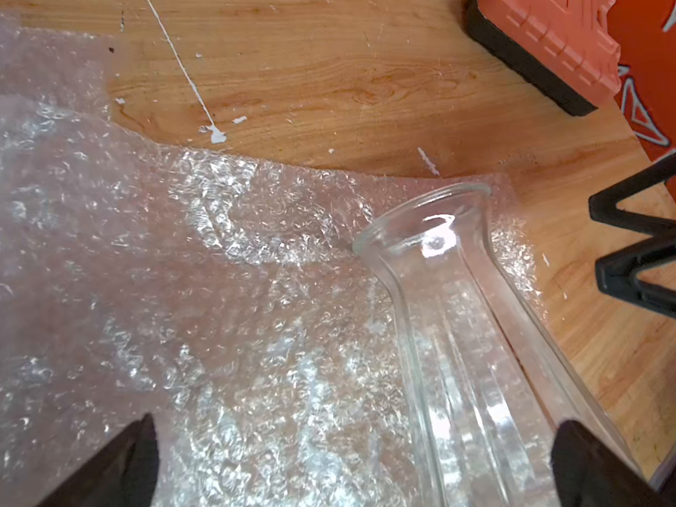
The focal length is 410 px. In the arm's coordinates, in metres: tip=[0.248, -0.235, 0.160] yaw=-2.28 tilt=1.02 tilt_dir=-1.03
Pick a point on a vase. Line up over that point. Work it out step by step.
Vase: at (462, 362)
Going straight down, the gripper lands at: (233, 439)
Gap right in the picture ≈ 0.152 m
Gap up in the picture ≈ 0.044 m
Picture right, in the arm's axes = (cos(yaw), sin(yaw)) = (cos(-2.28), sin(-2.28)) = (-0.651, -0.759)
Picture up, in the arm's axes = (-sin(yaw), cos(yaw)) = (0.759, -0.651)
Move = gap right · picture right + gap up · picture up = 0.152 · (-0.651, -0.759) + 0.044 · (0.759, -0.651) = (-0.066, -0.144) m
New position = tip + move = (0.248, -0.235) + (-0.066, -0.144) = (0.182, -0.379) m
Distance to move = √((-0.066)² + (-0.144)²) = 0.158 m
Lined up before moving (within 0.02 m)? 0.158 ≥ 0.02, so no
